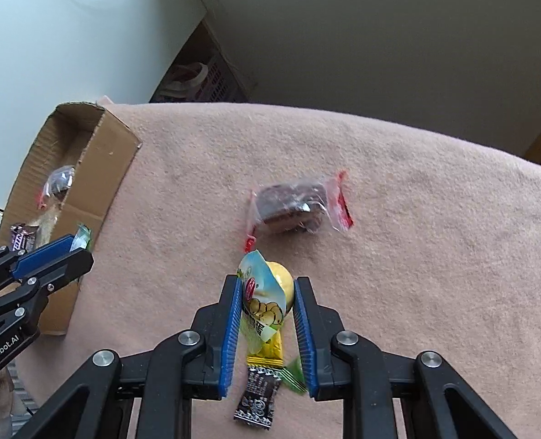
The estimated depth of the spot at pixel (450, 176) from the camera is 18.0 cm.
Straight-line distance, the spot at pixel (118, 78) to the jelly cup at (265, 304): 51.2 cm.
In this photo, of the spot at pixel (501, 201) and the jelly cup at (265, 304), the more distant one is the spot at pixel (501, 201).
